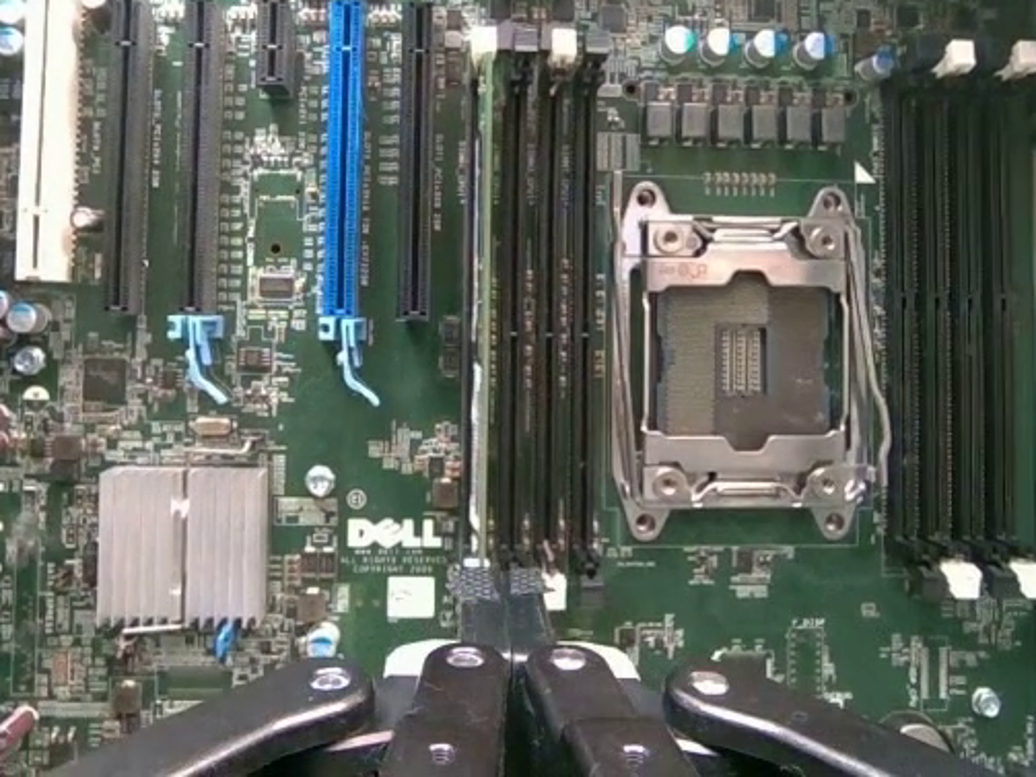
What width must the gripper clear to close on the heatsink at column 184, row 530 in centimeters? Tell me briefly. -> Around 4.4 cm, I'd say.
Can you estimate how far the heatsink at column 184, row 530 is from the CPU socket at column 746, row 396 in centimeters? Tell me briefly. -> Roughly 16.3 cm.
